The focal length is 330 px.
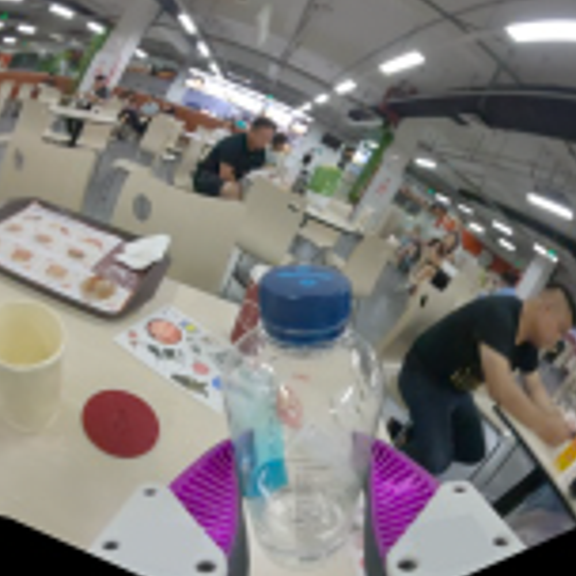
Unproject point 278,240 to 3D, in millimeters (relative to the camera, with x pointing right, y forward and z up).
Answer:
(-55, 1867, 270)

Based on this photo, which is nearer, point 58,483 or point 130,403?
point 58,483

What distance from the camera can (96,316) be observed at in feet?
1.40

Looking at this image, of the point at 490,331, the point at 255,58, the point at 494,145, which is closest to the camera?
the point at 490,331

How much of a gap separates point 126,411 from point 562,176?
5.74 meters

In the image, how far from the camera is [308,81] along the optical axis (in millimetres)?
6105

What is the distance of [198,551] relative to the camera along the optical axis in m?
0.06

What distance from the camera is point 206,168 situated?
2433mm

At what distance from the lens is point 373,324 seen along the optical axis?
3.27m

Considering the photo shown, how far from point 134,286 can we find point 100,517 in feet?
1.31

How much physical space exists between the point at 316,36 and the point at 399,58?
2060mm

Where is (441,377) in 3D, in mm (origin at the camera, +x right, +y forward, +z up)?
(590, 1145, -337)

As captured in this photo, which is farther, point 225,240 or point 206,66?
point 206,66

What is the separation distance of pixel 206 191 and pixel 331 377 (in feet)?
8.23

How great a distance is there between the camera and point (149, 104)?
505.6 cm

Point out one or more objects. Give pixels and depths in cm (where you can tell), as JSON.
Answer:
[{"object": "clear plastic water bottle", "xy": [305, 414]}, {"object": "round red coaster", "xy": [123, 426], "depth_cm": 30.4}, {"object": "cream mug", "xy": [17, 346]}, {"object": "tray", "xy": [62, 252], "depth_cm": 49.7}, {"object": "patterned card", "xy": [183, 346], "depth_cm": 47.3}]

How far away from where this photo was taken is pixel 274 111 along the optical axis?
6961mm

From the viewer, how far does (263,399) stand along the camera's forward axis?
3.46 inches
